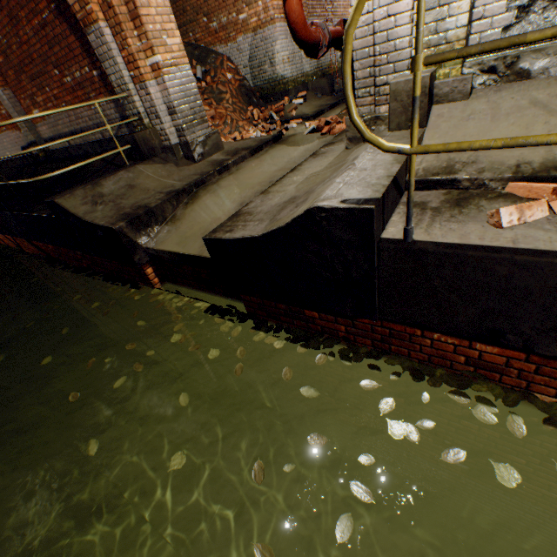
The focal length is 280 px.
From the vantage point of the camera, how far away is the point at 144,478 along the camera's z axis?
5.87 meters

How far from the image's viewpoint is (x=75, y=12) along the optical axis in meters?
4.43

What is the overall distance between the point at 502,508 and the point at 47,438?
31.9 feet

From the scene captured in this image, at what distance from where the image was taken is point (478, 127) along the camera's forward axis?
251cm

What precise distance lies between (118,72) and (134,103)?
1.52ft

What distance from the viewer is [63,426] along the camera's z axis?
738 centimetres

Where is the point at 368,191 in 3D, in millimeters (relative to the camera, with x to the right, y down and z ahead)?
(597, -574, 1846)

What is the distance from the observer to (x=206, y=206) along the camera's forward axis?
4102 millimetres

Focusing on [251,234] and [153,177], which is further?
[153,177]

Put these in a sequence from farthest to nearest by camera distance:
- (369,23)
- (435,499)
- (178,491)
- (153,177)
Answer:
(178,491) > (153,177) > (435,499) > (369,23)

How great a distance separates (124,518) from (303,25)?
861 cm

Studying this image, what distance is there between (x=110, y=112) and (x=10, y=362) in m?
9.19

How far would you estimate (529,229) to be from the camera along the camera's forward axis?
161 cm

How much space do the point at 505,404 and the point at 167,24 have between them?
6.63m

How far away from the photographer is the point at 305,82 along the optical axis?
9.47 meters

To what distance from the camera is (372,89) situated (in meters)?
3.31

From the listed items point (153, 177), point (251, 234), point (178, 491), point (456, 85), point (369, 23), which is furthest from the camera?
point (178, 491)

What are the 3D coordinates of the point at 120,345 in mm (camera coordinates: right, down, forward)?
(-4648, 1959, 8195)

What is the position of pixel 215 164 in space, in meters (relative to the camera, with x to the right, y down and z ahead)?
(-1.18, -2.14, 5.20)

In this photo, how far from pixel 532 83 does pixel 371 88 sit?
59.9 inches

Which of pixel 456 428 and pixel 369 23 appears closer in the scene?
pixel 456 428

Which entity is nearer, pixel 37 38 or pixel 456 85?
pixel 456 85

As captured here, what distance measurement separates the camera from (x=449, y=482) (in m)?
3.42
